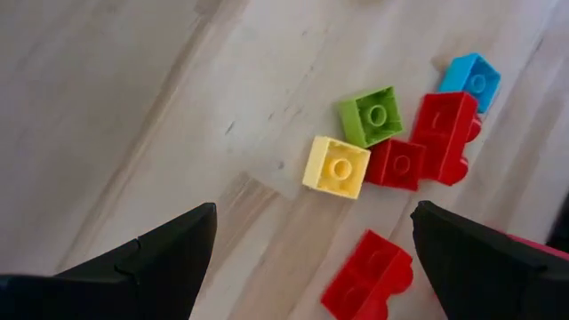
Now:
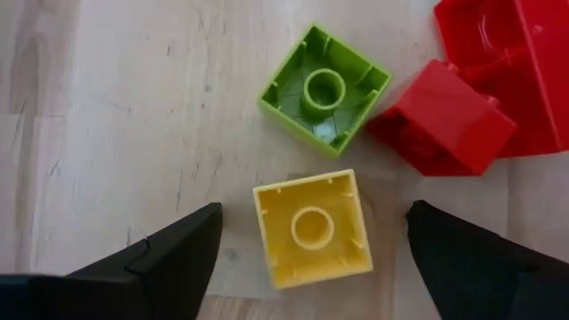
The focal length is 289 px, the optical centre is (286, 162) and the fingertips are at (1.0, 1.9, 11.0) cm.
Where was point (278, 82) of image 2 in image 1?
[359, 100]
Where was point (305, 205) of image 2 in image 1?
[344, 157]
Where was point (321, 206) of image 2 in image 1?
[350, 161]
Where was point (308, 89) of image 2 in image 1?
[371, 112]
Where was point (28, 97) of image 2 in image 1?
[210, 7]
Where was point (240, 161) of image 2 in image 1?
[309, 117]
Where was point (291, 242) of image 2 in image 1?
[328, 170]
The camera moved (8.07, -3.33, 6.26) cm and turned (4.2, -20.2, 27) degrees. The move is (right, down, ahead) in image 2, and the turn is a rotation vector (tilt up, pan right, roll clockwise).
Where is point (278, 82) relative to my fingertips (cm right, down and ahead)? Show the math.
In image 1: (359, 100)
Lens distortion: small
With the camera's turn undone = (359, 100) rotated by (-4.2, 20.2, -27) degrees = (438, 59)
Parallax in x = 438 - 278 = 160 px
Pixels from centre = 438 - 286 = 152 px
Depth = (focal length * move right - pixels from centre * move ahead) / parallax = (289 * 8.07 - 152 * 6.26) / 160 = (2332.23 - 951.52) / 160 = 1380.71 / 160 = 8.6 cm
Right of the camera = (x - centre x) * depth / focal length = (278 - 286) * 8.6 / 289 = -0.2 cm
Down from the camera = (y - centre y) * depth / focal length = (82 - 162) * 8.6 / 289 = -2.4 cm
Offset = (right, down, depth) - fingertips = (-0.2, -2.4, 8.6) - (1.0, 1.9, 11.0) = (-1.2, -4.3, -2.4) cm
Would closing now pinch that exact spot? no
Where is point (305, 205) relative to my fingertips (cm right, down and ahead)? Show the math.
In image 1: (344, 157)
Lens distortion: small
With the camera's turn undone = (344, 157) rotated by (-4.2, 20.2, -27) degrees = (454, 123)
Parallax in x = 454 - 305 = 149 px
Pixels from centre = 454 - 286 = 168 px
Depth = (focal length * move right - pixels from centre * move ahead) / parallax = (289 * 8.07 - 168 * 6.26) / 149 = (2332.23 - 1051.68) / 149 = 1280.55 / 149 = 8.6 cm
Right of the camera = (x - centre x) * depth / focal length = (305 - 286) * 8.6 / 289 = 0.6 cm
Down from the camera = (y - centre y) * depth / focal length = (205 - 162) * 8.6 / 289 = 1.3 cm
Offset = (right, down, depth) - fingertips = (0.6, 1.3, 8.6) - (1.0, 1.9, 11.0) = (-0.4, -0.6, -2.4) cm
Would closing now pinch that exact spot? maybe
